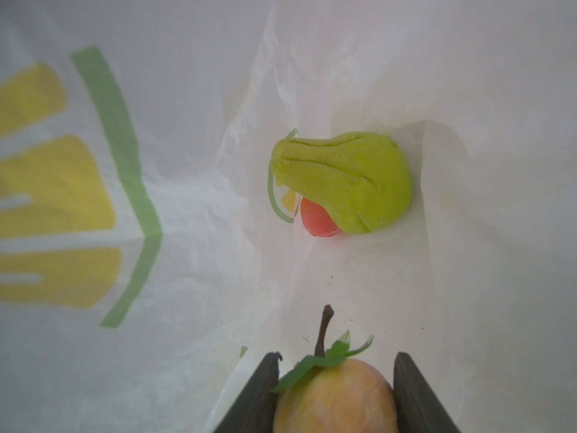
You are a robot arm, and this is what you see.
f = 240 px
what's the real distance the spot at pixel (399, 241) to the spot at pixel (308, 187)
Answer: 2.8 inches
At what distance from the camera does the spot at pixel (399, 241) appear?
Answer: 6.1 inches
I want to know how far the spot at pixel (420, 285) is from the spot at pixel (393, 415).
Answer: 3.5 inches
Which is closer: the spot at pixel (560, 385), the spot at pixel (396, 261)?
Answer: The spot at pixel (560, 385)
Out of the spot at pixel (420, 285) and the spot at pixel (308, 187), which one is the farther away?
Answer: The spot at pixel (308, 187)
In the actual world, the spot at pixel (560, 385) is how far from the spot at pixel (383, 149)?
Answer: 5.3 inches
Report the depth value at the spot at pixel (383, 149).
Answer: 5.8 inches
